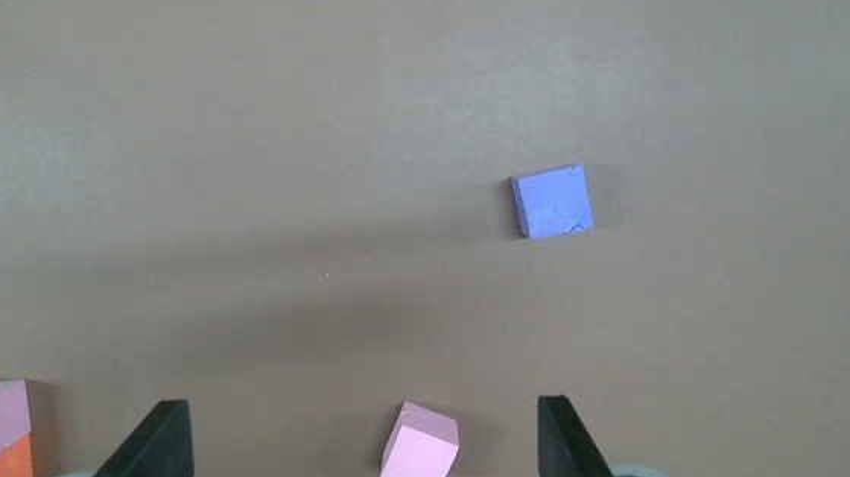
1. Suppose the loose purple block near 554,201 is moved to where the loose pink block near 420,448 now sits. Which way does it go in the image, right or left?
left
2. If the picture were flipped upside down, would the loose purple block near 554,201 be above the loose pink block near 420,448?
no
3. From this camera angle, which side of the loose pink block near 420,448 should you search to find the loose purple block near 554,201: left or right?
right
